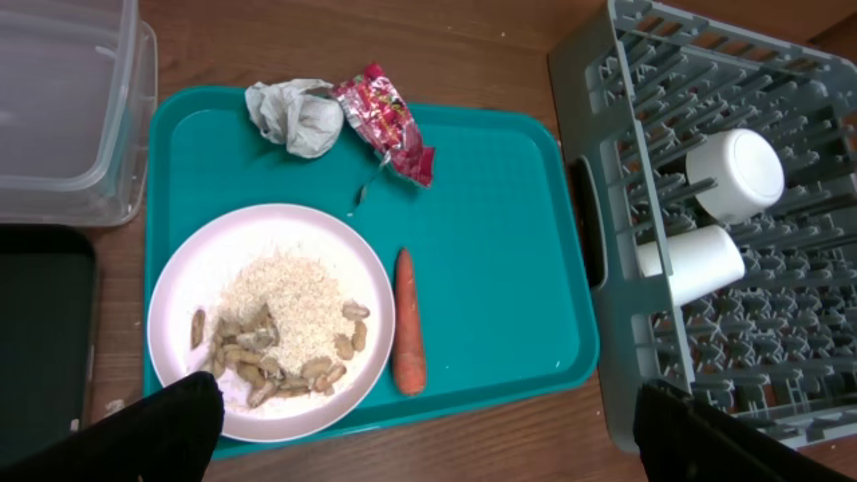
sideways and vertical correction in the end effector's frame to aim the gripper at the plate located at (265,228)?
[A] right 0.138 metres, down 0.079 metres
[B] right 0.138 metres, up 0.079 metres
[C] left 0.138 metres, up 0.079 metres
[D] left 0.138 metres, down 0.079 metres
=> [D]
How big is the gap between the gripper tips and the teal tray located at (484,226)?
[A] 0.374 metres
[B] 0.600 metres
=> [A]
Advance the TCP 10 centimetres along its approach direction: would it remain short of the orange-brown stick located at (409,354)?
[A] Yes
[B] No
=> [A]
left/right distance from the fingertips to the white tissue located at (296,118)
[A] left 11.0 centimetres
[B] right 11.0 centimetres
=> [A]
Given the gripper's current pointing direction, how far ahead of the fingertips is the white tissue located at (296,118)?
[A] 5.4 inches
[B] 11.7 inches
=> [B]
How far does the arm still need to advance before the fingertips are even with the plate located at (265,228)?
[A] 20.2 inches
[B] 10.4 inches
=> [B]
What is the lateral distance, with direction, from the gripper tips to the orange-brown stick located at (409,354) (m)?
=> Left 0.018 metres
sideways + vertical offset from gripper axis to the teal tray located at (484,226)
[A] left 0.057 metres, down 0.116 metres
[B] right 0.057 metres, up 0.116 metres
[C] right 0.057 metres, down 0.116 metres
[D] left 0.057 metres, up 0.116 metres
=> [C]
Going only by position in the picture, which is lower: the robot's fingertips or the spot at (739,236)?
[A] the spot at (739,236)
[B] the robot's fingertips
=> [B]
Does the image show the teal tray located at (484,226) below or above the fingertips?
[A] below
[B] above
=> [B]
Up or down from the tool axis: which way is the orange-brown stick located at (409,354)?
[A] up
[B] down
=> [B]
